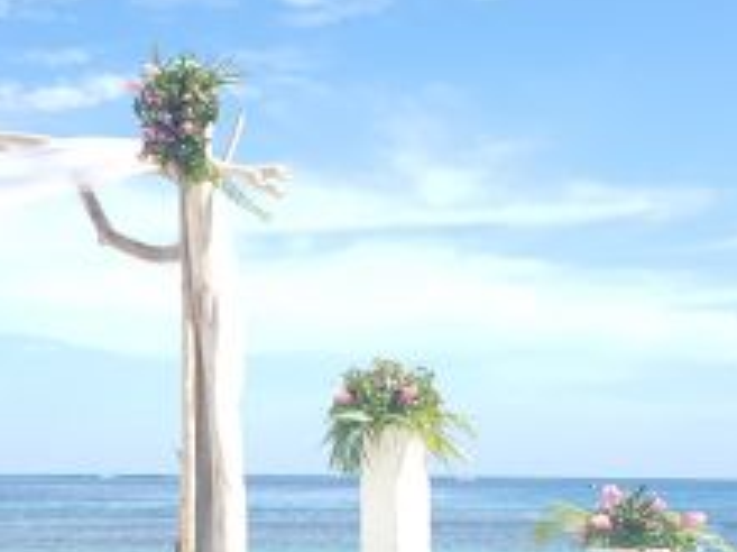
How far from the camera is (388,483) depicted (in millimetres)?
7890

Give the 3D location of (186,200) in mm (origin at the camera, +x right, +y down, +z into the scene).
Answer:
(-945, -394, 8996)

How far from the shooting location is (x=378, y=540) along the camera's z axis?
7.97 metres

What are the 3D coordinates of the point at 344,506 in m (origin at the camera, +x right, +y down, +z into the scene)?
(-1.02, 9.80, 73.98)

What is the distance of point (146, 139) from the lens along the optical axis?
354 inches

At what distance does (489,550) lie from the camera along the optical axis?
1471 inches

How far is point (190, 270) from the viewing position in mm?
8959

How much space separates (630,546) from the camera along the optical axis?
23.9 ft

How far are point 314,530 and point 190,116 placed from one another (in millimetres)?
39221

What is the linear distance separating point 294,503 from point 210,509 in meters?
70.4

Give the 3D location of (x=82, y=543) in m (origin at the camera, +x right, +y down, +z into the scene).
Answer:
(-6.47, 6.05, 39.12)

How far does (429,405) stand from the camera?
312 inches

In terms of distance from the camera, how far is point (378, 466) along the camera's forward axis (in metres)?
7.93

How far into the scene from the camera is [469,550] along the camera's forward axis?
37237 mm

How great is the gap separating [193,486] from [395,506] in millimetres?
1296
